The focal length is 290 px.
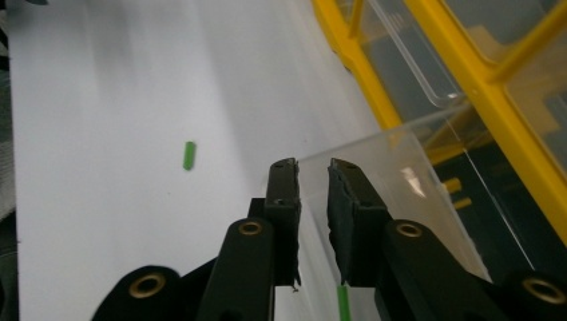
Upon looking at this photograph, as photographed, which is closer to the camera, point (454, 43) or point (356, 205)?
point (356, 205)

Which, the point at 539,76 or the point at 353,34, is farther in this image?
the point at 353,34

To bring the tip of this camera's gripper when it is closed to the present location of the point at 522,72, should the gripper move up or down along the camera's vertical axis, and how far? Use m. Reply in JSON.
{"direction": "up", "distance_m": 0.042}

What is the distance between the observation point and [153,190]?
0.820 ft

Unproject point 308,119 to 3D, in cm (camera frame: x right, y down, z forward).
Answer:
(2.2, -3.6, 26.2)

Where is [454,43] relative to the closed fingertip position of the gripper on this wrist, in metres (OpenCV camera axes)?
(0.073, -0.062, 0.025)

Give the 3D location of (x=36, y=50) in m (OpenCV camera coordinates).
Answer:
(-0.270, -0.121, 0.316)

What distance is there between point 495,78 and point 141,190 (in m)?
0.257

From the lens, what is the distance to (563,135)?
0.114m

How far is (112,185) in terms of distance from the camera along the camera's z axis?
25.4cm

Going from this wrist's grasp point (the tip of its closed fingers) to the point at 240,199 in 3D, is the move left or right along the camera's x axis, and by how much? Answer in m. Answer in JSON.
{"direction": "left", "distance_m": 0.045}

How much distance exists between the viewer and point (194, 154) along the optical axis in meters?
0.258

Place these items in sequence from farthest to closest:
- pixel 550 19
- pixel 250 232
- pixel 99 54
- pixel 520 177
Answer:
pixel 99 54 → pixel 520 177 → pixel 550 19 → pixel 250 232

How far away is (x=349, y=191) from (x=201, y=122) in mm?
213

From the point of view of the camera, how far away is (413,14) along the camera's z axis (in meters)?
0.155

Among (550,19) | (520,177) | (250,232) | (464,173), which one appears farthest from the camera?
(464,173)

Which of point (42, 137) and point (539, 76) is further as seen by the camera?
point (42, 137)

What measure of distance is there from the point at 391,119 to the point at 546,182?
12.7cm

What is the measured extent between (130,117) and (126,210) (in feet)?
0.299

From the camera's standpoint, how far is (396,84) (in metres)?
0.217

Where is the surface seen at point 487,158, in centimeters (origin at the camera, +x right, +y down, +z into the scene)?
(15.6, -0.1, 22.0)

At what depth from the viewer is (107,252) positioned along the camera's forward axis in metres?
0.235

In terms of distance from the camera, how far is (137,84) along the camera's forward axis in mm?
290

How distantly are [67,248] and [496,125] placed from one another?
1.008ft

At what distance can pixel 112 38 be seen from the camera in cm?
31.5

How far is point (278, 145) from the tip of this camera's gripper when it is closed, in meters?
0.145

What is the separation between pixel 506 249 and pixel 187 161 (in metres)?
0.253
